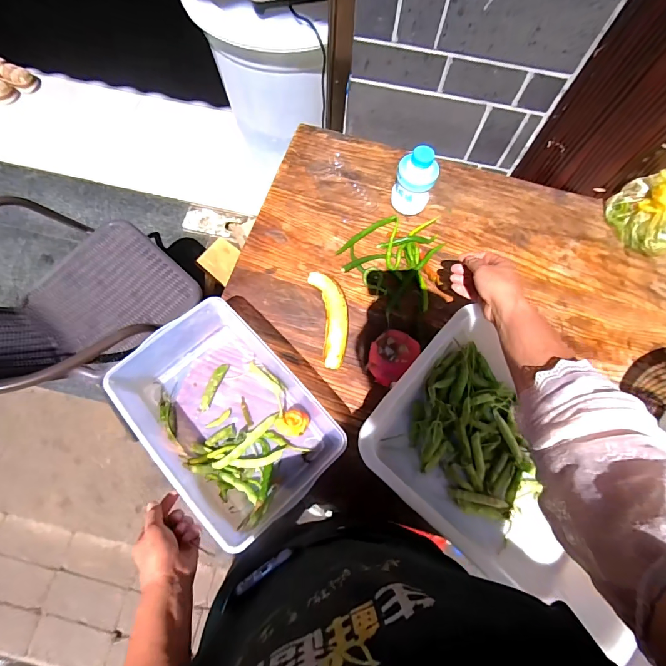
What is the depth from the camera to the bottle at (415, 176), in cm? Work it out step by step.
Edge pixels: (428, 145), (400, 213)
True span across the line of sight ≈ 14.7 cm
Apparent span = √((428 − 400)² + (213 − 145)²) = 74 px
Focal length ≈ 380 px
Distance from the camera = focal length × true span ÷ apparent span = 380 × 14.7 ÷ 74 = 75.5 cm
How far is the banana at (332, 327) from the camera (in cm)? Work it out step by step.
Edge pixels: (318, 272), (337, 369)
True span across the line of sight ≈ 18.2 cm
Apparent span = √((337 − 318)² + (369 − 272)²) = 99 px
Distance from the camera = focal length × true span ÷ apparent span = 380 × 18.2 ÷ 99 = 69.9 cm
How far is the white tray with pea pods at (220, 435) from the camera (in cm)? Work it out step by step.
Edge pixels: (147, 337), (293, 508)
True span across the line of sight ≈ 34.9 cm
Apparent span = √((293 − 147)² + (508 − 337)²) = 225 px
Distance from the camera = focal length × true span ÷ apparent span = 380 × 34.9 ÷ 225 = 58.9 cm
